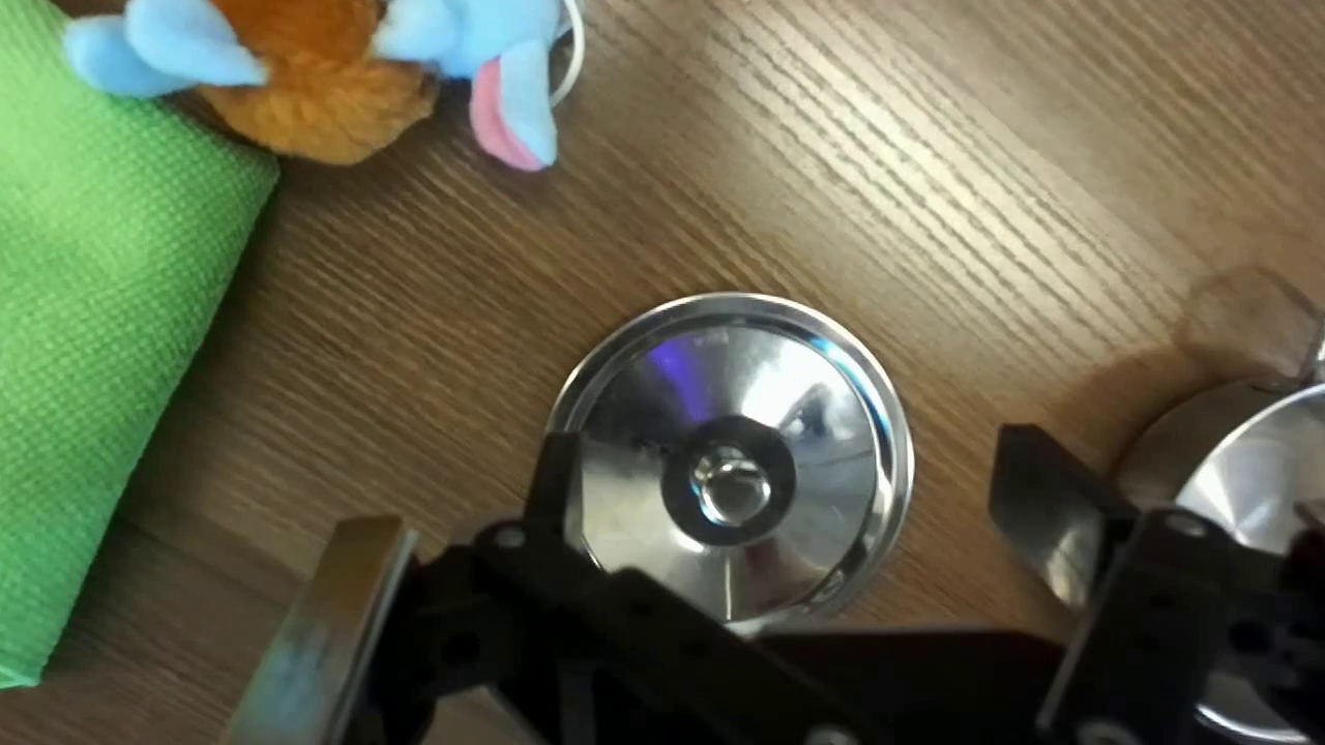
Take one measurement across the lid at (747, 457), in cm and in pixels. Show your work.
Actual span ≈ 9.9 cm
Endpoints: (571, 375), (900, 529)
Span in pixels = √((900 - 571)² + (529 - 375)²) = 363 px
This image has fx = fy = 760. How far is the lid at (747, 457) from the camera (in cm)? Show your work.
Depth = focal length · actual span / span in pixels = 760 · 9.9 / 363 = 20.7 cm
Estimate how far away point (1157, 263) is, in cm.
20.4
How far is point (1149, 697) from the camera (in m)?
0.077
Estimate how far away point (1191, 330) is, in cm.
20.8
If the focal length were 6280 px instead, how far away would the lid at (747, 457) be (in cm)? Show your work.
Depth = focal length · actual span / span in pixels = 6280 · 9.9 / 363 = 171.3 cm
